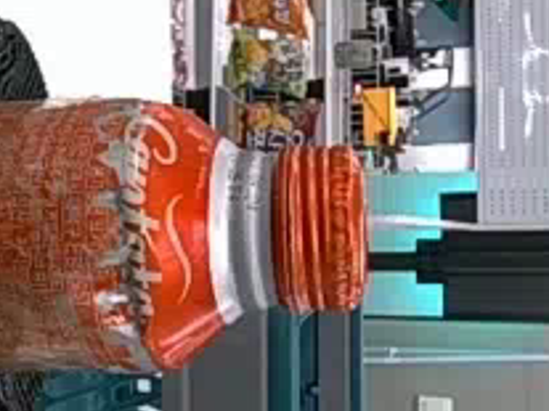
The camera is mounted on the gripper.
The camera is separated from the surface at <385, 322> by 223.8 centimetres.
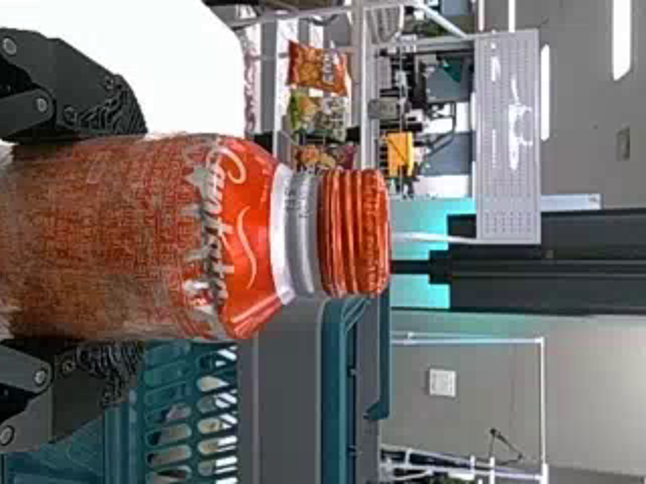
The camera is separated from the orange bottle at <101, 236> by 12.1 centimetres.
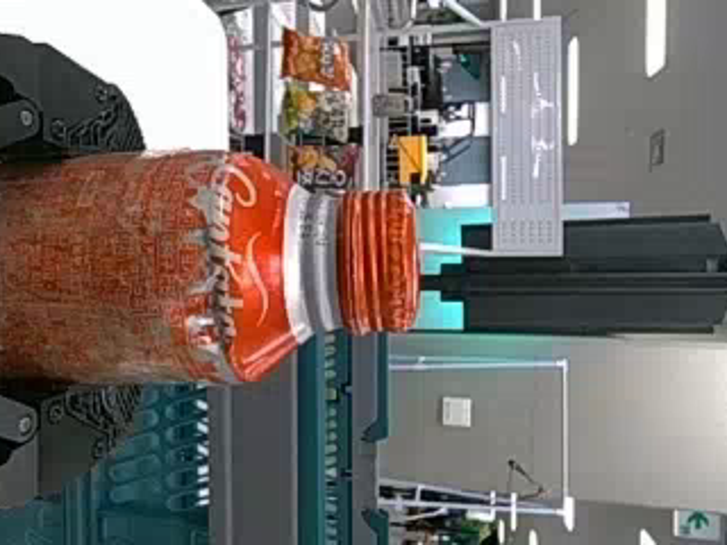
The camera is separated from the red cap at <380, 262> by 12.4 centimetres.
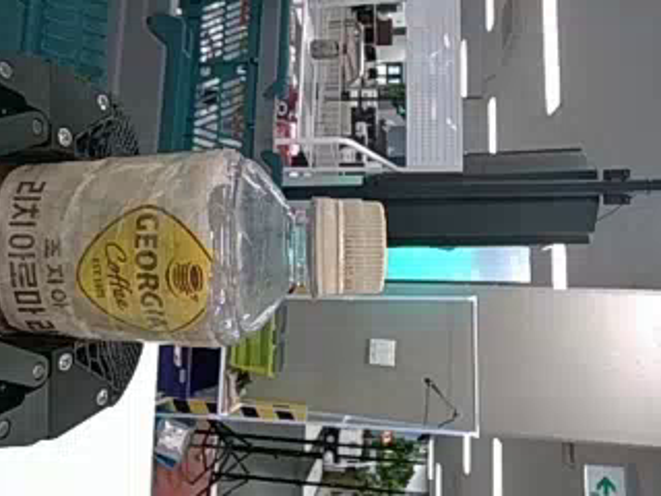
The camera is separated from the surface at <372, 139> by 893.6 centimetres.
